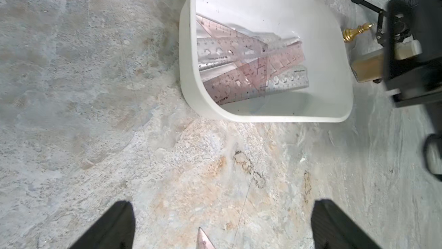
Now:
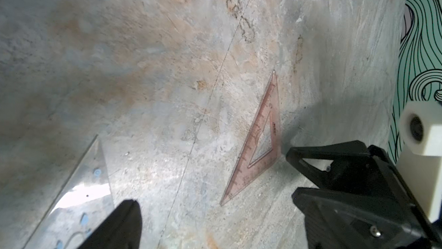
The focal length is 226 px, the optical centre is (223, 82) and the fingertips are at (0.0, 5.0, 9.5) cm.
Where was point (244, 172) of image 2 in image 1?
out of view
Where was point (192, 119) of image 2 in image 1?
out of view
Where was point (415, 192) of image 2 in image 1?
out of view
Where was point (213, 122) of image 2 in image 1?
out of view
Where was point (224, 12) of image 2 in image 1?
[241, 173]
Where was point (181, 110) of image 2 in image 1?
[216, 246]
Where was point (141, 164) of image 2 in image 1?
out of view
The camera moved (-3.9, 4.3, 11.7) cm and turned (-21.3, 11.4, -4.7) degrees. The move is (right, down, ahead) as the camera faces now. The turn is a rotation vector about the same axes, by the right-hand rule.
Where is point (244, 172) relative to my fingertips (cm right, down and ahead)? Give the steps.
Match in image 1: out of view, so can't triangulate
Depth ≈ 20.1 cm
Right of the camera ≈ 1.9 cm
Down from the camera ≈ 7.4 cm
Offset = (right, down, depth) − fingertips = (1.9, 7.4, 20.1) − (0.0, 5.0, 9.5) = (1.9, 2.4, 10.6) cm
Between the fingers? no
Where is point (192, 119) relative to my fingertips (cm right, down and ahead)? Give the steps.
Match in image 1: out of view, so can't triangulate
Depth ≈ 15.7 cm
Right of the camera ≈ -2.1 cm
Down from the camera ≈ 2.4 cm
Offset = (right, down, depth) − fingertips = (-2.1, 2.4, 15.7) − (0.0, 5.0, 9.5) = (-2.1, -2.6, 6.2) cm
Between the fingers? no
